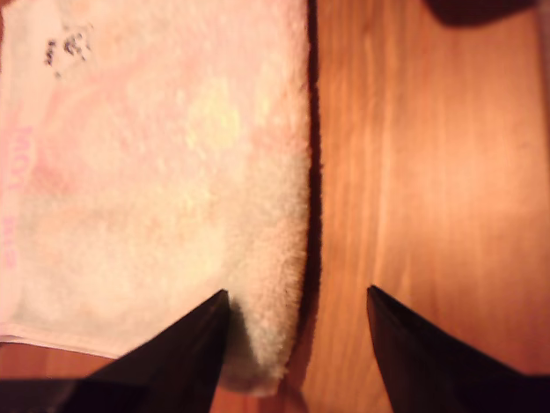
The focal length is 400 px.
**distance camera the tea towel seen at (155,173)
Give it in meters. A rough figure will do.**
It's roughly 0.19 meters from the lens.

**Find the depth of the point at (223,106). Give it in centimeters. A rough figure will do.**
That's 18 centimeters.

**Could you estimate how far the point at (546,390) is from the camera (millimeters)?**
I'd estimate 53 millimeters.

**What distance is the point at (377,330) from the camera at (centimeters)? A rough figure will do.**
Estimated at 12 centimeters.

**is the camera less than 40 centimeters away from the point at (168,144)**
Yes

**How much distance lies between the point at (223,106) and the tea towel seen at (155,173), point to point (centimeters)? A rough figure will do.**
It's about 5 centimeters.

